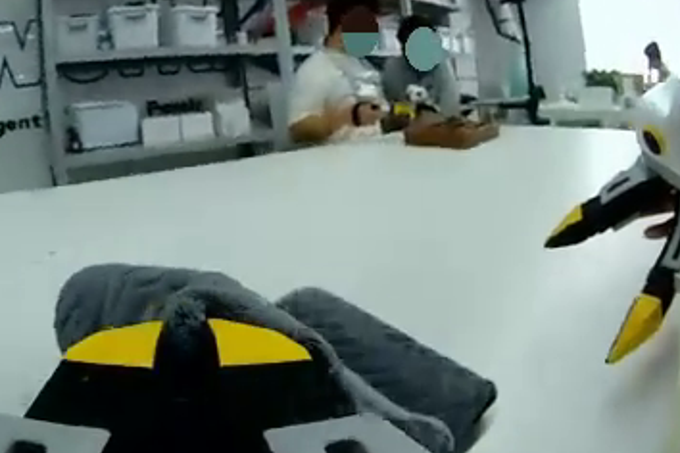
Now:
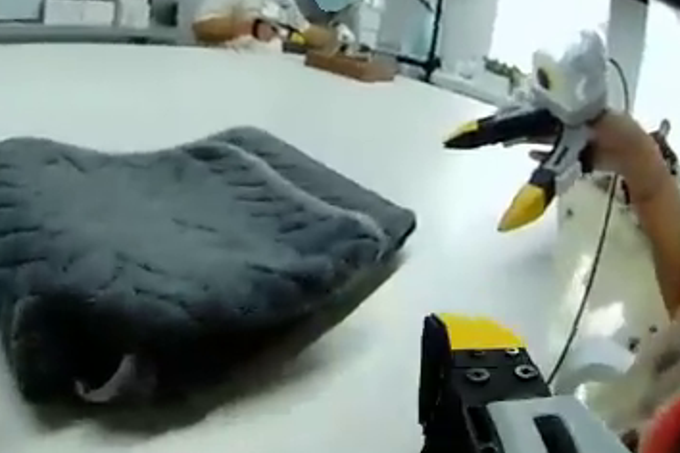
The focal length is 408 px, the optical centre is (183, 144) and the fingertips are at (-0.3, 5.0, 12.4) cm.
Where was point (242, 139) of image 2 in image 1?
[306, 305]
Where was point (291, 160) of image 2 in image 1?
[355, 331]
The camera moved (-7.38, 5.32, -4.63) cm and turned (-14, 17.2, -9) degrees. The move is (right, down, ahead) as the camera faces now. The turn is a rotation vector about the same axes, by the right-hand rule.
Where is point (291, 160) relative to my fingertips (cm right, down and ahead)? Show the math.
Same point in image 1: (355, 331)
Lens distortion: too large to triangulate
Depth ≈ 32.7 cm
Right of the camera ≈ 8.9 cm
Down from the camera ≈ 1.3 cm
From the fingertips = (right, down, depth) - fingertips = (8.9, 1.3, 32.7) - (-0.3, 5.0, 12.4) = (9.2, -3.7, 20.3) cm
Would closing now pinch that exact spot? no
